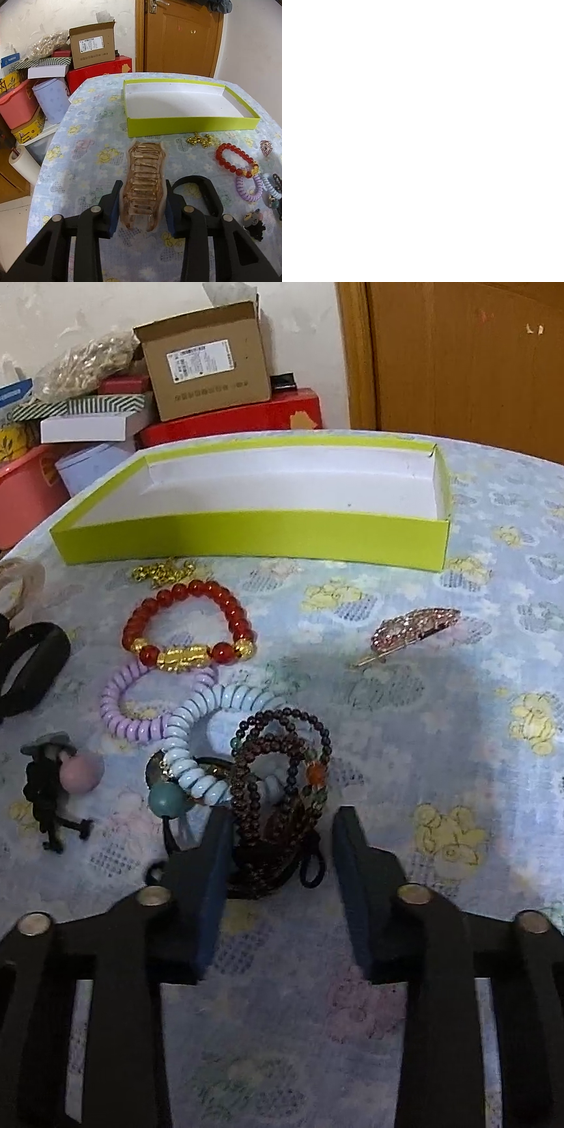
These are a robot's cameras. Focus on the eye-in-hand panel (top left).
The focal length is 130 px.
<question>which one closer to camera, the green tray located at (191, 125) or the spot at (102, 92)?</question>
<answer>The green tray located at (191, 125).</answer>
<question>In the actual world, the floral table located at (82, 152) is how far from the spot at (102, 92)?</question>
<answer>Around 18.6 cm.</answer>
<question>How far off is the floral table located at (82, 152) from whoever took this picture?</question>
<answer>Around 17.4 cm.</answer>
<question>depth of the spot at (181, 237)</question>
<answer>Around 6.1 cm.</answer>
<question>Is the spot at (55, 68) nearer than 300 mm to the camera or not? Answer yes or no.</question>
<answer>No.</answer>
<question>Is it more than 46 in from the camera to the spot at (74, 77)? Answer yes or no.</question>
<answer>No.</answer>
